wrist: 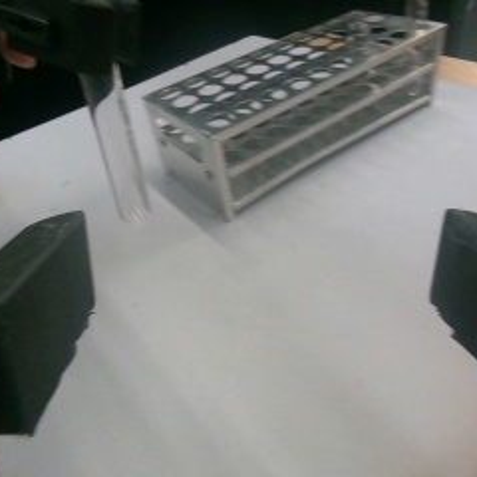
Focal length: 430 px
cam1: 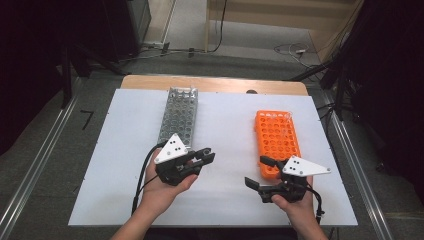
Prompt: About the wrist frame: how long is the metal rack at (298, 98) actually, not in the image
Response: 10.2 inches

